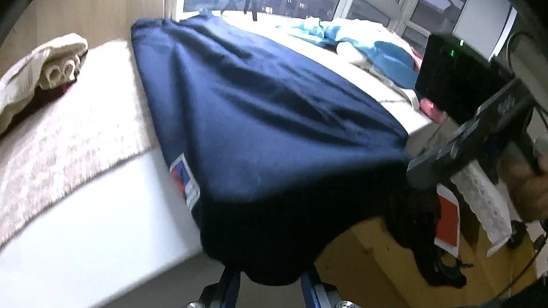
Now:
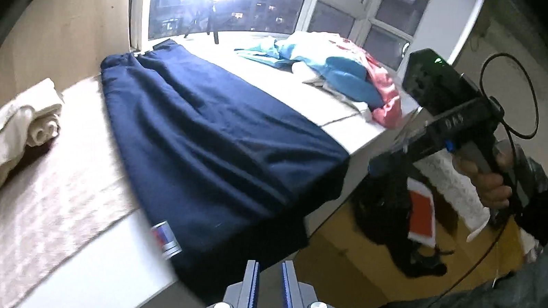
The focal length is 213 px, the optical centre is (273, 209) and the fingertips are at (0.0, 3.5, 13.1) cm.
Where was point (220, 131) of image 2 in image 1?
[271, 78]
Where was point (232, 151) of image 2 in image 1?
[287, 97]
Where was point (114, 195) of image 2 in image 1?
[127, 132]
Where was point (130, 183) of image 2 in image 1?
[150, 120]
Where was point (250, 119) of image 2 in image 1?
[304, 77]
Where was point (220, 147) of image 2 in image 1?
[271, 92]
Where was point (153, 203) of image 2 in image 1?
[173, 139]
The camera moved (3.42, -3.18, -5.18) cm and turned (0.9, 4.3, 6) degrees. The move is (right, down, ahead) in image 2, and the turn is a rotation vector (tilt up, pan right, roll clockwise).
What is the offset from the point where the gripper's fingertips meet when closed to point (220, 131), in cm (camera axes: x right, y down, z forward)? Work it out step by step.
Match in image 1: (271, 78)
Lens distortion: too large to triangulate
Depth by eye ≈ 23.5 cm
Right of the camera ≈ -6.2 cm
Down from the camera ≈ -9.2 cm
From the fingertips = (right, down, depth) - fingertips = (-6.2, -9.2, 23.5) - (0.0, 3.5, 13.1) = (-6.2, -12.7, 10.4) cm
Between the fingers? no
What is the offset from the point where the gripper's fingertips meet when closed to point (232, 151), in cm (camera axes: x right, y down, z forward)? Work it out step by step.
Match in image 1: (287, 97)
Lens distortion: too large to triangulate
Depth by eye ≈ 22.4 cm
Right of the camera ≈ -4.5 cm
Down from the camera ≈ -6.3 cm
From the fingertips = (right, down, depth) - fingertips = (-4.5, -6.3, 22.4) - (0.0, 3.5, 13.1) = (-4.5, -9.8, 9.3) cm
Between the fingers? no
